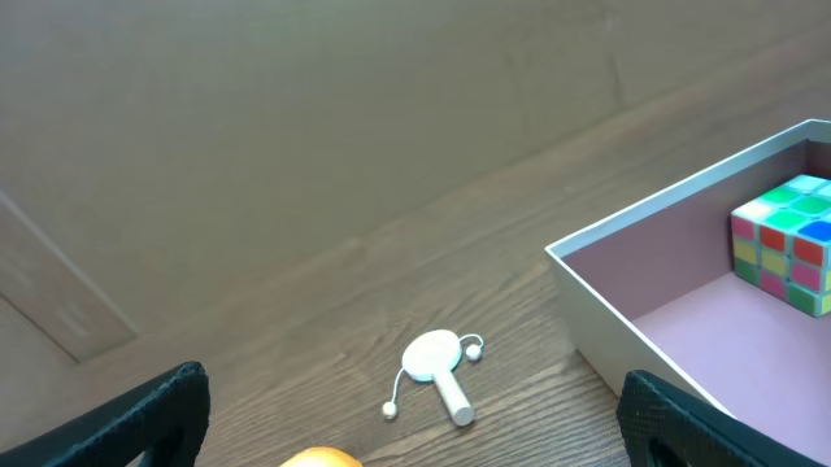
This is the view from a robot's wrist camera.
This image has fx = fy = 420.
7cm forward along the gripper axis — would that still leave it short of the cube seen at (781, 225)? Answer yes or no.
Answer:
yes
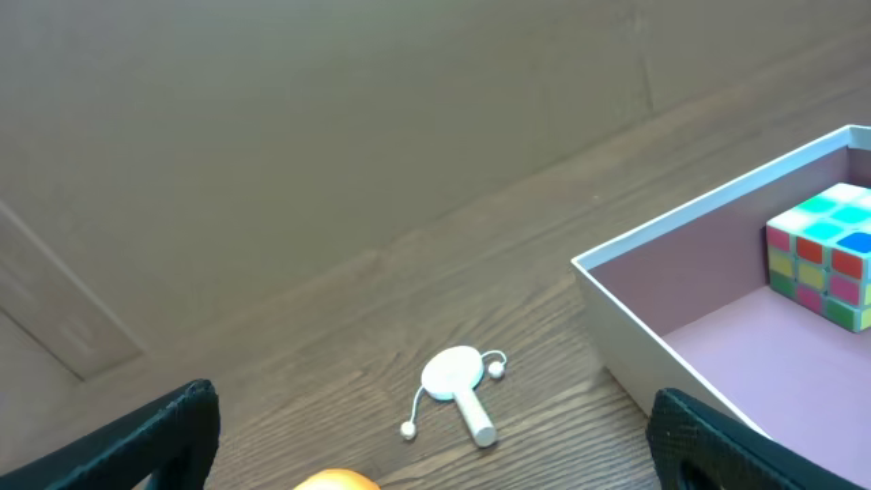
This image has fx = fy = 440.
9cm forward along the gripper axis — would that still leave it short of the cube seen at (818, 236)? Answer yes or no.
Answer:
yes
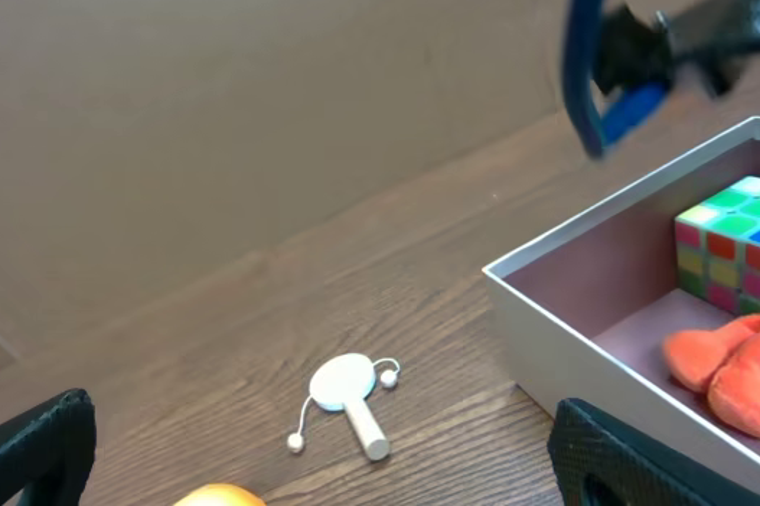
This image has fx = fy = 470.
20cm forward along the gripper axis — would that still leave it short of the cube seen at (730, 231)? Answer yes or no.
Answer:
no
